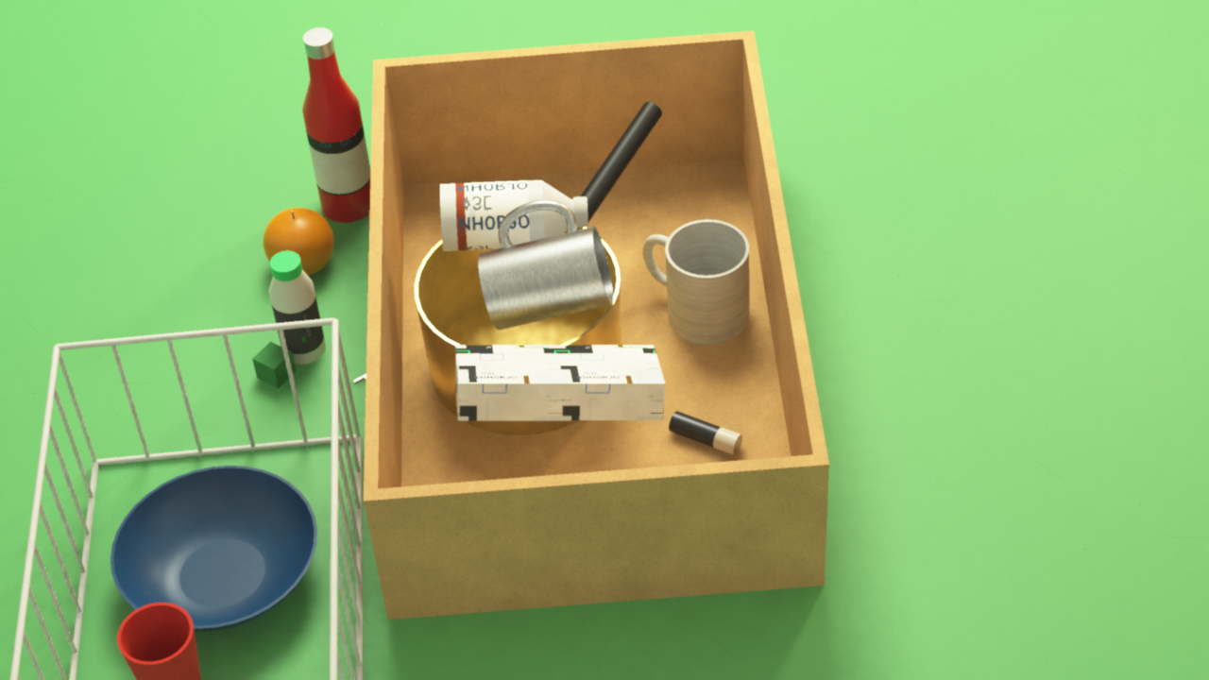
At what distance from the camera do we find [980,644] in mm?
1920

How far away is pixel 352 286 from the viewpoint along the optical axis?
2.275 m

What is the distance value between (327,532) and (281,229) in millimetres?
365

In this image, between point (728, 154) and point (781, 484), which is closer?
point (781, 484)

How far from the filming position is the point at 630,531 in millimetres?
1901

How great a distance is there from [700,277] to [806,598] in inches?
13.61

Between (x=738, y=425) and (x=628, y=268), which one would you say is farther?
(x=628, y=268)

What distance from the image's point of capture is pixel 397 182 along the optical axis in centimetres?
229.6

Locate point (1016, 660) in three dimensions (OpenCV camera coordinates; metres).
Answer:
(0.364, 0.283, 1.907)

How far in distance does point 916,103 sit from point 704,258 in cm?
38.2

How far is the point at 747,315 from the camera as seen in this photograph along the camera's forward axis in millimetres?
2196

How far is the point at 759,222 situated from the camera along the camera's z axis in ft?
7.318

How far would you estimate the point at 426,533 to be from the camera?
188.6 cm

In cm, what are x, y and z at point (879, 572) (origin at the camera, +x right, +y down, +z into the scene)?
(25.2, 21.3, 198.1)

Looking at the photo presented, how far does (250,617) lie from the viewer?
1.923m

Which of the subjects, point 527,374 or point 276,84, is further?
point 276,84

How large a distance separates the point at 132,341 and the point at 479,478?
0.352 m
